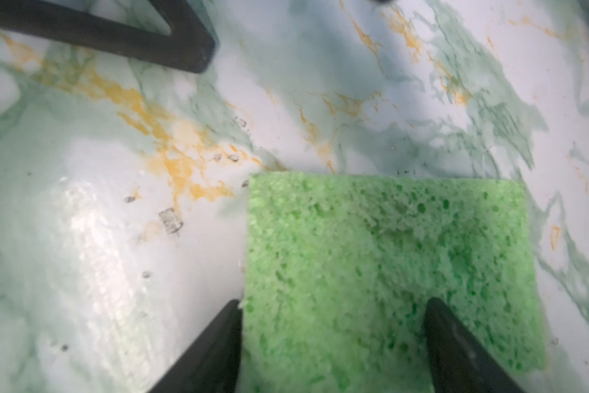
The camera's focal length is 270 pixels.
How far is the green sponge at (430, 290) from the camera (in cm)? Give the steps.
Actual span ≈ 10.3 cm
Edges: (244, 290), (536, 290)
Apparent span = 536 - 244 = 292 px
Depth = focal length · actual span / apparent span = 270 · 10.3 / 292 = 9.5 cm
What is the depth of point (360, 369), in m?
0.09
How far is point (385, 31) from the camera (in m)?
0.14
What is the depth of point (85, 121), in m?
0.10
